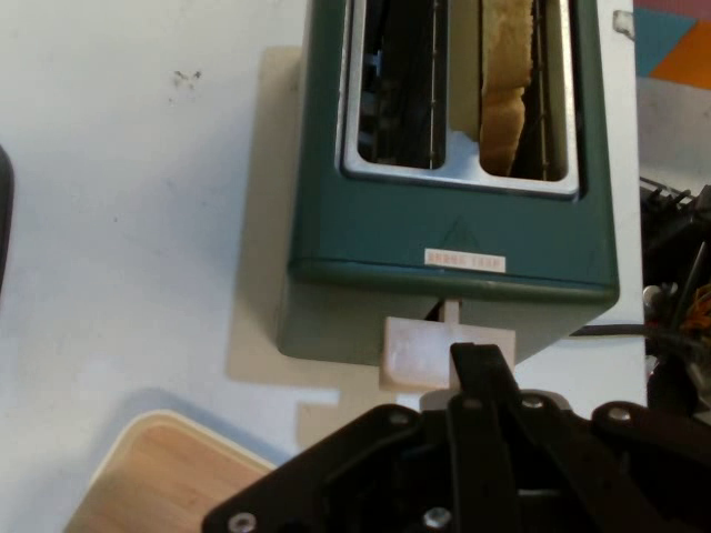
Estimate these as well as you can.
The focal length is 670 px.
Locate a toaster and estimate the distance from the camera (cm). (444,238), 25cm
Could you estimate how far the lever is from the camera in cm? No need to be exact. 25cm
